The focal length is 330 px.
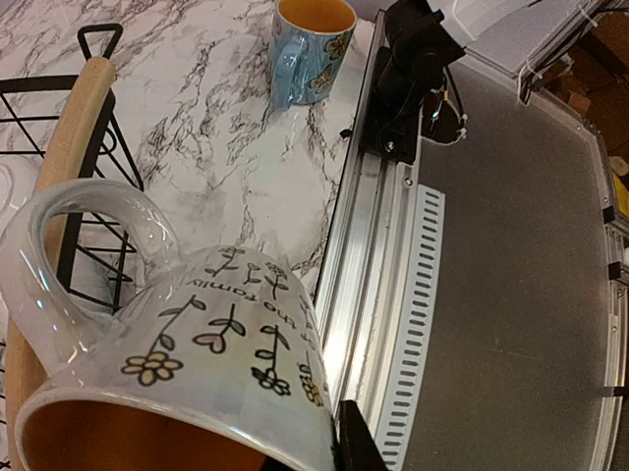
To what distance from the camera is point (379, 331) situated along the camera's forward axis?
0.319 metres

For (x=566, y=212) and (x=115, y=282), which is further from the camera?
(x=566, y=212)

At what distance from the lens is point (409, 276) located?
0.342 m

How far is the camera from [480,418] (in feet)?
1.027

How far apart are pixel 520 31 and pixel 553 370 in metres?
0.542

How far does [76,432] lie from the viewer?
2.93 inches

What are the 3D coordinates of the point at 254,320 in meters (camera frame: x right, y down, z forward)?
(-0.019, 0.022, 0.091)

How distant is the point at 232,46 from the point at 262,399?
44.7 centimetres

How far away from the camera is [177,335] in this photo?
0.072 metres

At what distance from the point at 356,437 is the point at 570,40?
650 mm

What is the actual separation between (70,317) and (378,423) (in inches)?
11.96

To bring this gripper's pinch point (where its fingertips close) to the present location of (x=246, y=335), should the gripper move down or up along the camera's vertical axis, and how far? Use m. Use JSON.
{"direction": "up", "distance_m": 0.029}

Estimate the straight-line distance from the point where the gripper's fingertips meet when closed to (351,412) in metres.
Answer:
0.015

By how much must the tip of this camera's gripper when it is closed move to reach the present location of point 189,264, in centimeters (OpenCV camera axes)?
(-4.9, -4.5, 2.3)

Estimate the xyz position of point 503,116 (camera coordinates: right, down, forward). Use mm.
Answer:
(300, -207, 461)

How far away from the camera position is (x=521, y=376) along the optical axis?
33.8 cm

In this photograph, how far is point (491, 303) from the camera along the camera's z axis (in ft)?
1.166

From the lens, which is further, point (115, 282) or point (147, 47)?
point (147, 47)

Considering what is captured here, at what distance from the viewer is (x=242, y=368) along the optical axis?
0.070 meters

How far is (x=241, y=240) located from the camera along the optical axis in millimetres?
314

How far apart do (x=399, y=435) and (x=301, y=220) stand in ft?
0.797

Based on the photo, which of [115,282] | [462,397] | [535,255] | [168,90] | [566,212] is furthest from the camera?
[566,212]

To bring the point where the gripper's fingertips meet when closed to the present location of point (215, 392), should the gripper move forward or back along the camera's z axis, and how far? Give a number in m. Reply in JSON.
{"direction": "back", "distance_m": 0.035}

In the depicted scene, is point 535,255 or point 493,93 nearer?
point 535,255

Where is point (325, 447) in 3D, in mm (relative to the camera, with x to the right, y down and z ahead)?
(1, 46, 65)

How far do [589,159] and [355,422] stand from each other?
716 mm

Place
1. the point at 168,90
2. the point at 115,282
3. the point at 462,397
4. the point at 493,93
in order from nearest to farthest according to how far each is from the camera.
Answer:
the point at 115,282 < the point at 462,397 < the point at 168,90 < the point at 493,93
